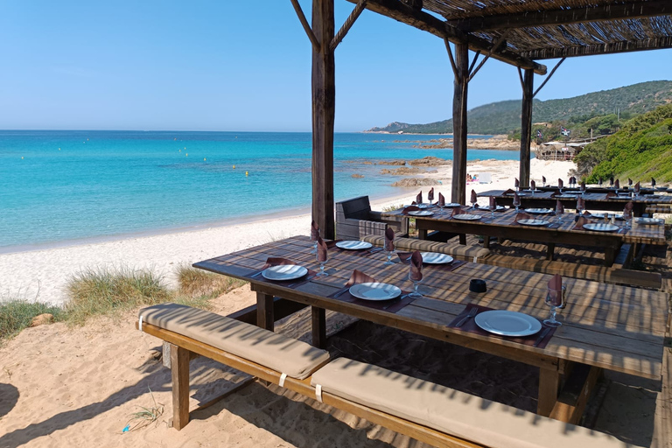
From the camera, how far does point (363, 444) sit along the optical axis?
6.93 ft

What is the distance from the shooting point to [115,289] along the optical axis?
4.36 meters

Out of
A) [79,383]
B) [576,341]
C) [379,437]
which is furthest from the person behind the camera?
[79,383]

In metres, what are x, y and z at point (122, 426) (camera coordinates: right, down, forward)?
(-1.13, 1.07, 2.29)

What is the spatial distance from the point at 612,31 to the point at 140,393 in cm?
713

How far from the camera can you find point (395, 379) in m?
1.65

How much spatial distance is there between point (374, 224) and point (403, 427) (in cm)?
279

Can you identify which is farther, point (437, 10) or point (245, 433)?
point (437, 10)

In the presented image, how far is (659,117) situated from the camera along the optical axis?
1856 cm

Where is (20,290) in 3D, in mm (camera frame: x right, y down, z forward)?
(-4081, 866, 5586)

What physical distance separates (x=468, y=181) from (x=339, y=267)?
1624cm

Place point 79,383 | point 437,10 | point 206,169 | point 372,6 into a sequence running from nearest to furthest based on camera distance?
point 79,383 → point 372,6 → point 437,10 → point 206,169

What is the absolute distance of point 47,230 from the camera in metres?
10.6

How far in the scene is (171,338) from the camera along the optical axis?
7.06 feet

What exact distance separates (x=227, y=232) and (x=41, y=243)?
396 cm

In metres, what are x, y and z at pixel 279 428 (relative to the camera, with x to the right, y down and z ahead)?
(-0.29, 1.06, 2.23)

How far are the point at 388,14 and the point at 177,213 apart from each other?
10358 mm

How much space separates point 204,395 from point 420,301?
149 cm

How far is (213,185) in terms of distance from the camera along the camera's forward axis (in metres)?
20.5

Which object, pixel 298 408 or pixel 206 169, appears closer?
pixel 298 408

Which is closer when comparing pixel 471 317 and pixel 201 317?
pixel 471 317

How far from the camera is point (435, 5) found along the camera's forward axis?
5172 millimetres

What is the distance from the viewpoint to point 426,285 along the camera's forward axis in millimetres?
2184
